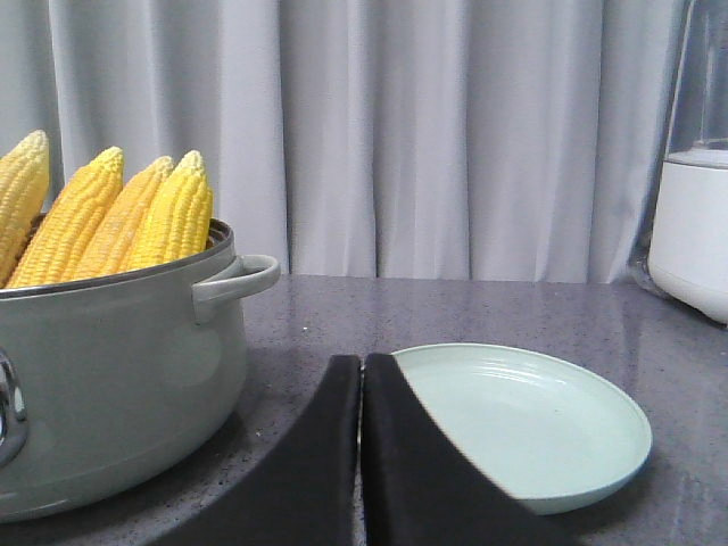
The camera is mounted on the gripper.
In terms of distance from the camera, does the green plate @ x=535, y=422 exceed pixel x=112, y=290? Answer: yes
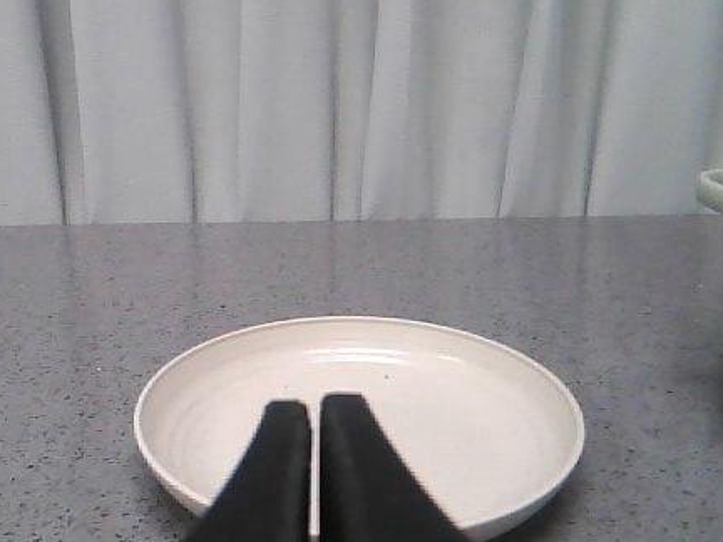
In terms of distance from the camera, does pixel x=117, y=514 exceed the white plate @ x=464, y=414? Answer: no
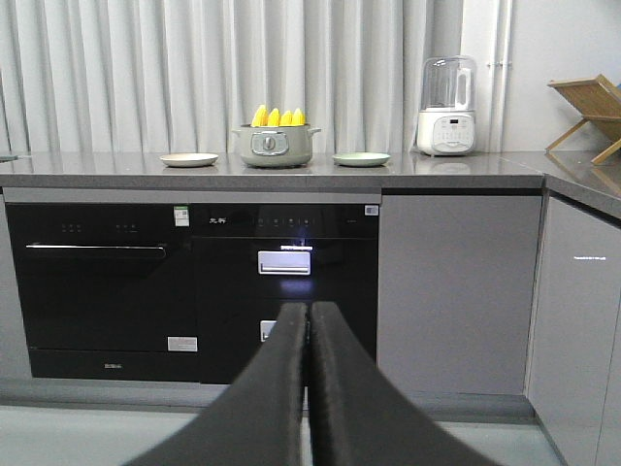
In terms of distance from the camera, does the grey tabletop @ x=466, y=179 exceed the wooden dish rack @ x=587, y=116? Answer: no
